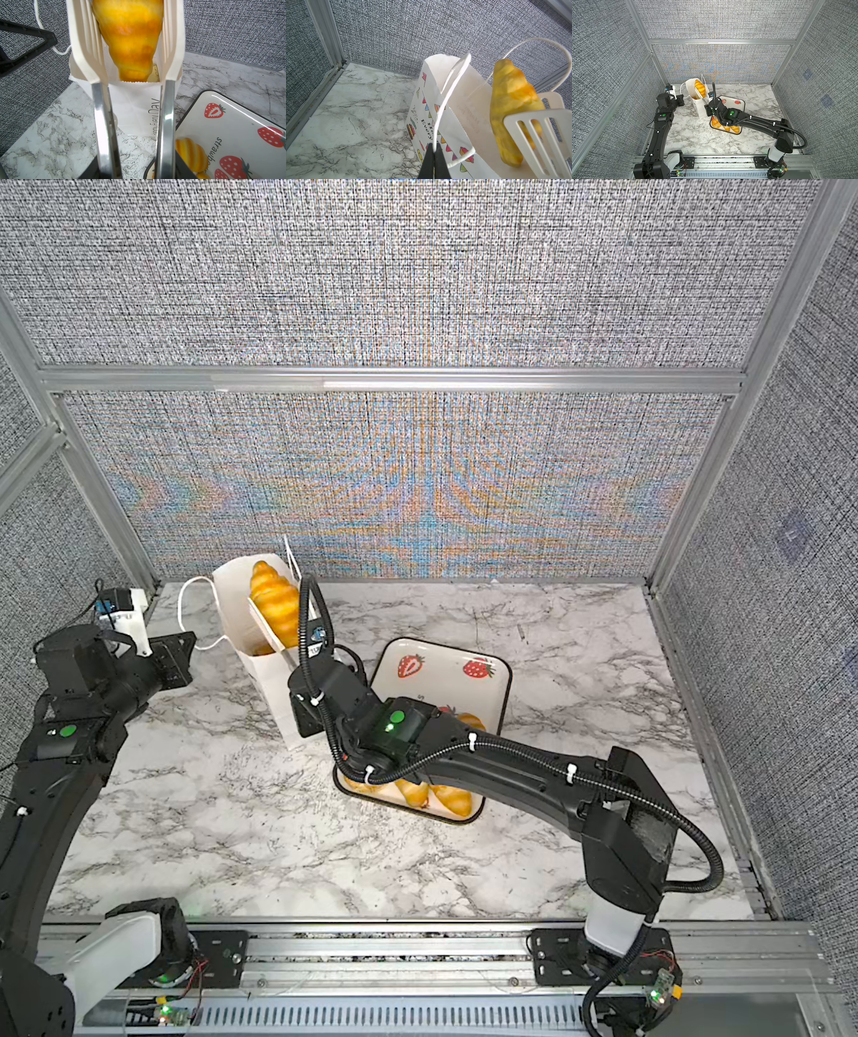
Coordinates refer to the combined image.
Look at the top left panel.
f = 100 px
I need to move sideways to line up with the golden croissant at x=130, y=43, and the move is 0.6 cm left.
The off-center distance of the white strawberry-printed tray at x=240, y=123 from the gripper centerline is 29.9 cm right.
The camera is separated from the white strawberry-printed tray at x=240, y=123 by 29.2 cm.
